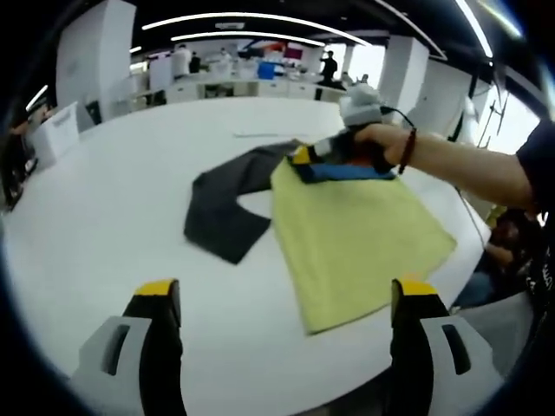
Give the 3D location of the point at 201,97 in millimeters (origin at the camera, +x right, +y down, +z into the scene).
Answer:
(-1161, -1499, 2079)

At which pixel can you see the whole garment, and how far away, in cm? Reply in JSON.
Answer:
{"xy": [347, 235], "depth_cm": 26.0}

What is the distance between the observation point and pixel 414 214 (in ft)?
1.056

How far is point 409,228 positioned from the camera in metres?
0.289

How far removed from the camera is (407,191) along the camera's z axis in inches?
15.15

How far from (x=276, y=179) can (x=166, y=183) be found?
211 mm

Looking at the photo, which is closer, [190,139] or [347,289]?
[347,289]

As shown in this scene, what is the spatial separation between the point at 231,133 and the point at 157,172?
249mm

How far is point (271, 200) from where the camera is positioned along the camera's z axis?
29.8 cm

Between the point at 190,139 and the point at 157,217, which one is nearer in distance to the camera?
the point at 157,217

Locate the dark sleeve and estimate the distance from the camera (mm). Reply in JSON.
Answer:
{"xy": [229, 208], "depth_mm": 269}

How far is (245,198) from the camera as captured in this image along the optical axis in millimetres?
295

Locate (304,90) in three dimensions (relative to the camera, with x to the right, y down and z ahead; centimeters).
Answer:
(27.6, -154.7, 215.3)

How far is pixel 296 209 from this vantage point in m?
0.287

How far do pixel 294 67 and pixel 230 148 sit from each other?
5.486 m

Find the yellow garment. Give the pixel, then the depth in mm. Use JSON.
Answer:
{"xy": [364, 235], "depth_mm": 264}

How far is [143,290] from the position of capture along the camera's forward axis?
67mm

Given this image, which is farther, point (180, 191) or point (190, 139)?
point (190, 139)

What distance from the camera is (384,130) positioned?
22.8 centimetres

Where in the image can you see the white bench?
(96, 217)

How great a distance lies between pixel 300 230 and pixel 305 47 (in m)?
6.291
